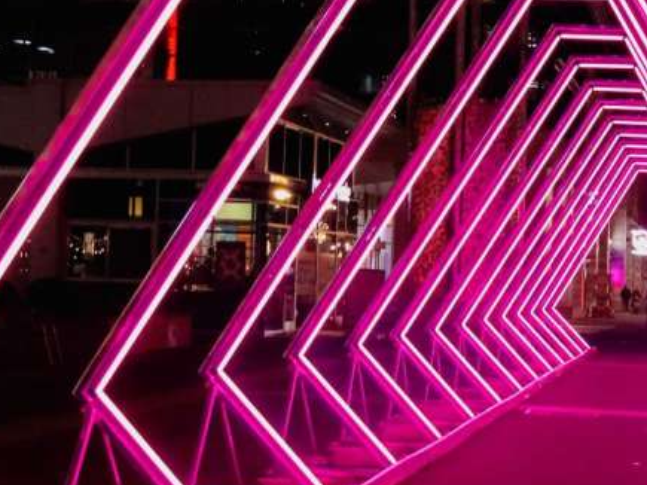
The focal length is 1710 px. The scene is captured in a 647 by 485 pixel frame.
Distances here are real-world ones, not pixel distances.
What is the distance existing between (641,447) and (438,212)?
284 centimetres

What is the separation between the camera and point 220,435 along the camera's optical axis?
15450mm

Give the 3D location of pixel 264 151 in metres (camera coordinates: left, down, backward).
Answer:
(1.20, -1.87, -35.22)

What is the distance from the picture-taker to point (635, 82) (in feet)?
69.5

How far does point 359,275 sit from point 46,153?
726 inches

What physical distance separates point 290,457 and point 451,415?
302 inches

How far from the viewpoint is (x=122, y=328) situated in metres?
8.24

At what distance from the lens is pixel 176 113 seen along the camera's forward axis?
114ft

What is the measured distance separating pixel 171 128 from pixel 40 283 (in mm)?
8766

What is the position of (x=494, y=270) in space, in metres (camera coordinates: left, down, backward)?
(-2.06, 0.33, -20.53)

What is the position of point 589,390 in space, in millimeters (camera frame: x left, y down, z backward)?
(-3525, 1960, -22525)

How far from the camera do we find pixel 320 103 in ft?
121

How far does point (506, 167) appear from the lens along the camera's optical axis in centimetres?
1639

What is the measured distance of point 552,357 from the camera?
26.8m

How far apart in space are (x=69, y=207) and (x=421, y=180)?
1795 centimetres

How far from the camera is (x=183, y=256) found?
8460 mm

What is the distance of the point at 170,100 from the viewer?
1380 inches

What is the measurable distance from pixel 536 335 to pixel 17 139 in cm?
1506
